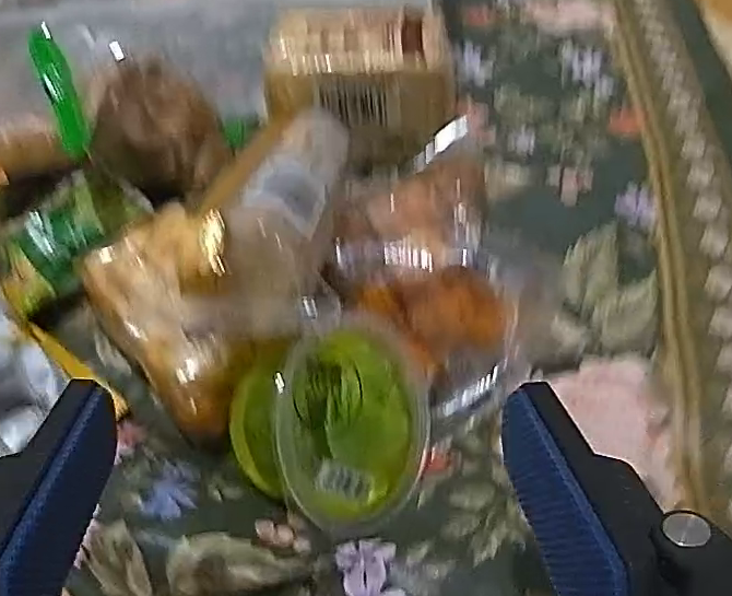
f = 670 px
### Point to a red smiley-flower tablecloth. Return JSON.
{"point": null}

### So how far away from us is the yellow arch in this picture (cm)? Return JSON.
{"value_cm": null}

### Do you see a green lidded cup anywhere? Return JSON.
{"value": true}

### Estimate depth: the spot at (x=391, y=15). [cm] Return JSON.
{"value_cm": 26}

